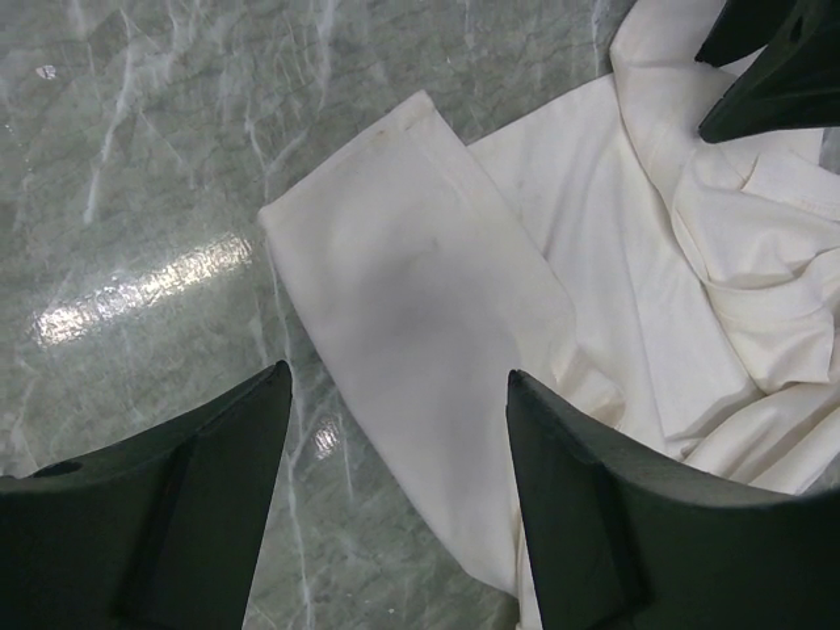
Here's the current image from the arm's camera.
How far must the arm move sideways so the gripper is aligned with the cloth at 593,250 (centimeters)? right: 10.5
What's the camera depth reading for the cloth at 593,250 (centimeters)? 29.4
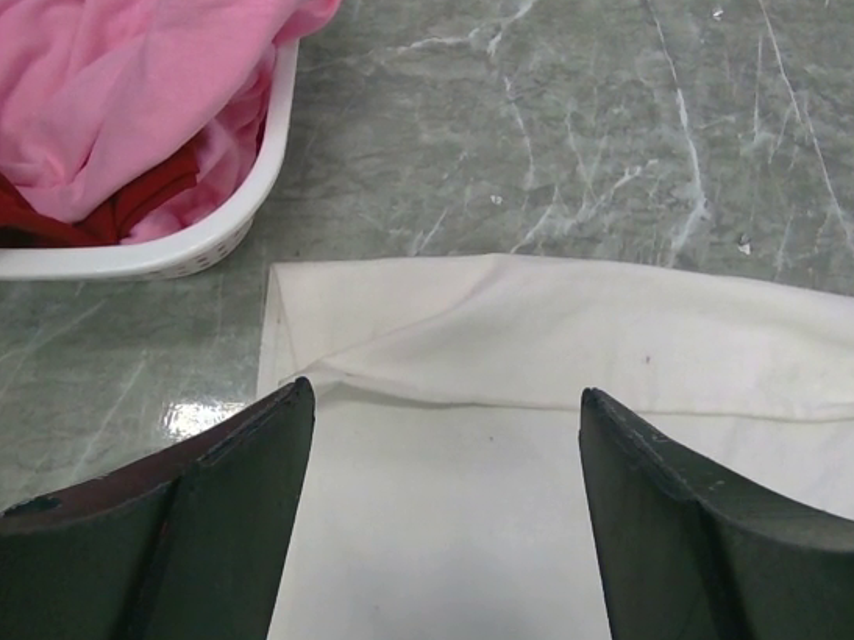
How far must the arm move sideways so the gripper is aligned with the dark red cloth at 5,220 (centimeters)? left: 17.2
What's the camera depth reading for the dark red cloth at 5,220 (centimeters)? 23.0
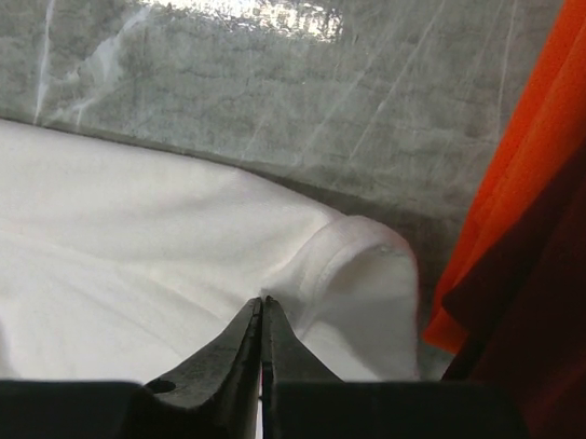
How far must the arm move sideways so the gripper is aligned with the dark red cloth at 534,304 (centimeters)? right: 5.7
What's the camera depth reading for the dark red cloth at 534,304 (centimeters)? 8.5
